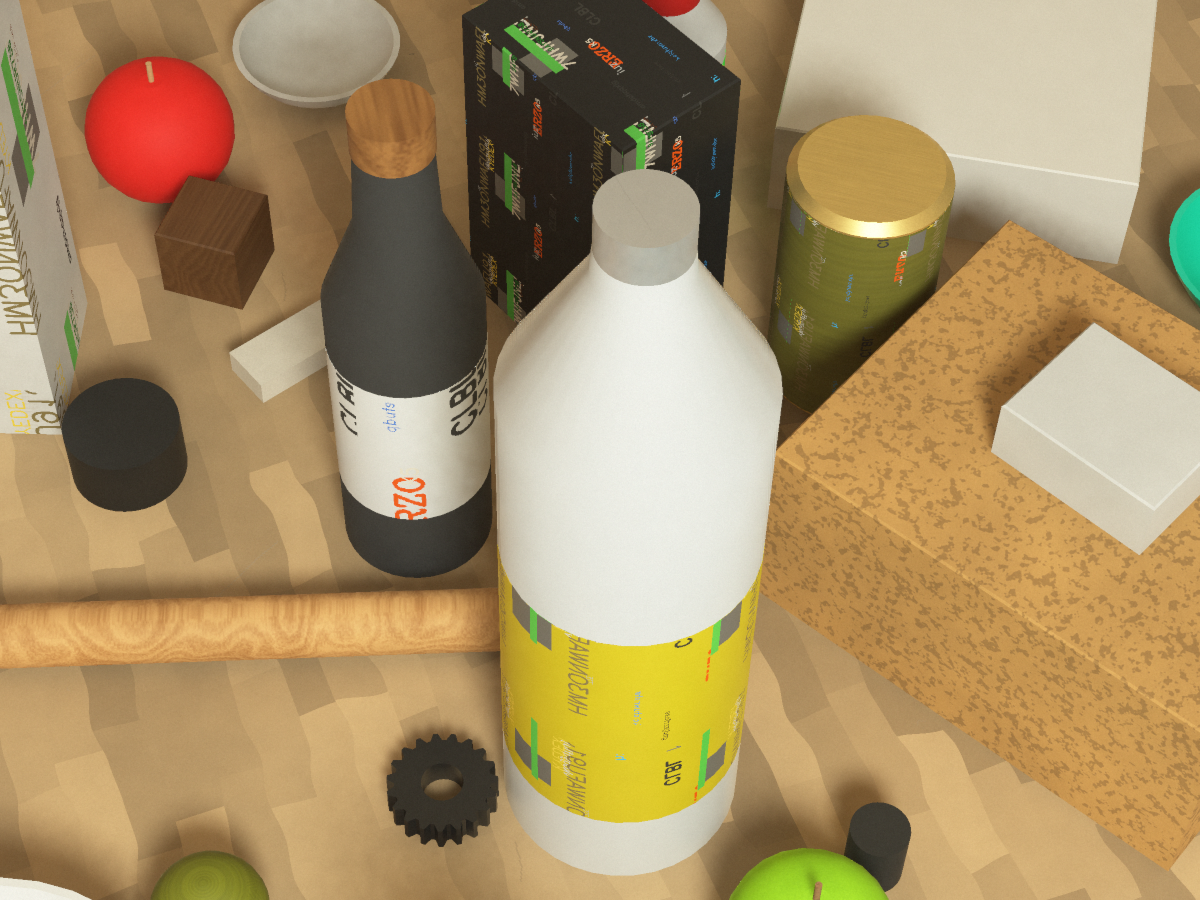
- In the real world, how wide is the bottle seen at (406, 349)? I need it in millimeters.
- Approx. 58 mm
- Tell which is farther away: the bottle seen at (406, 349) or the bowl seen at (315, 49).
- The bowl
